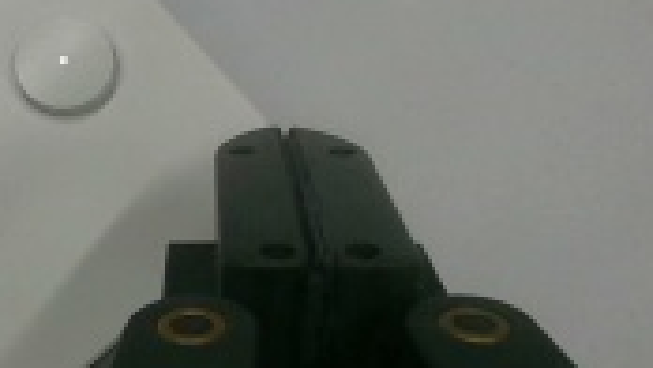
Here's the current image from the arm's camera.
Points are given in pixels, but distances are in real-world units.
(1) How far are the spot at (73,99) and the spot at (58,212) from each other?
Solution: That's roughly 16 mm.
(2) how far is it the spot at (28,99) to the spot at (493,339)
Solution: 71 mm or so.
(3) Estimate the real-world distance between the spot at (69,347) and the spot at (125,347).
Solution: I get 37 mm.
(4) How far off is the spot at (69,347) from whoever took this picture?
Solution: It's about 103 mm away.
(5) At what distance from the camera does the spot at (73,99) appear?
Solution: 109 mm.
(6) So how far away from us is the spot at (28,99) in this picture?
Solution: The spot at (28,99) sits about 109 mm away.
